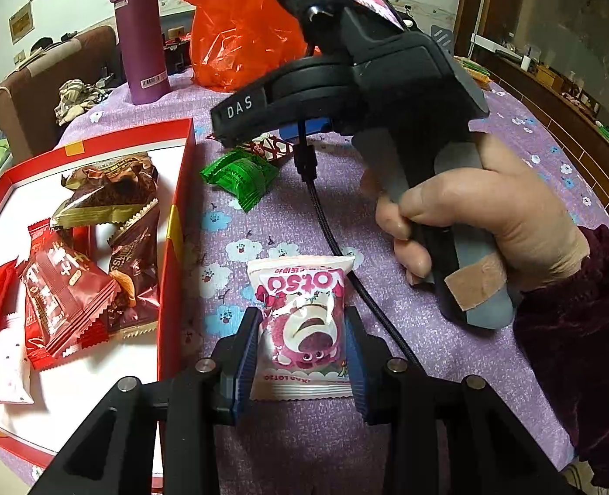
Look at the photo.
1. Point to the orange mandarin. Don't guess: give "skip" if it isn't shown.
skip
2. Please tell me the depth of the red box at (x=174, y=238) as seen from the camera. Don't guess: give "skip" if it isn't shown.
Depth: 5.2 inches.
